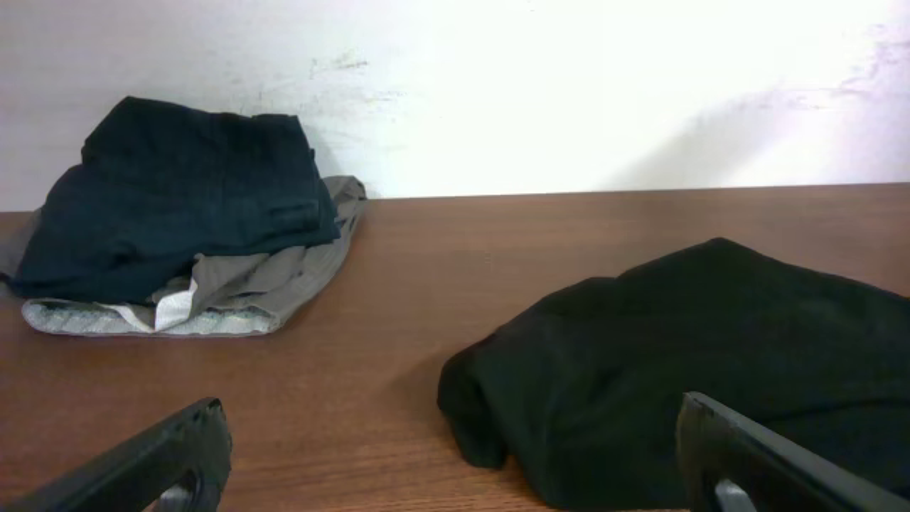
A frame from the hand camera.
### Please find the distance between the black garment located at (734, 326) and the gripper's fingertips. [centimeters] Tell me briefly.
Estimated at 34.1 centimetres.

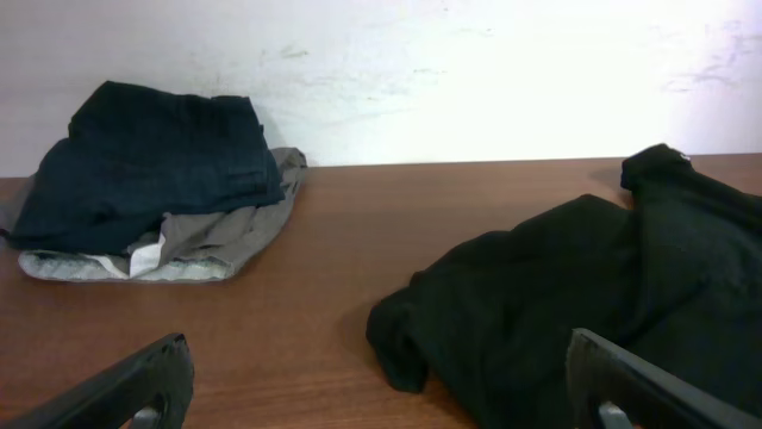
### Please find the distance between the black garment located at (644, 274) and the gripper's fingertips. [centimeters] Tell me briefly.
Estimated at 34.4 centimetres.

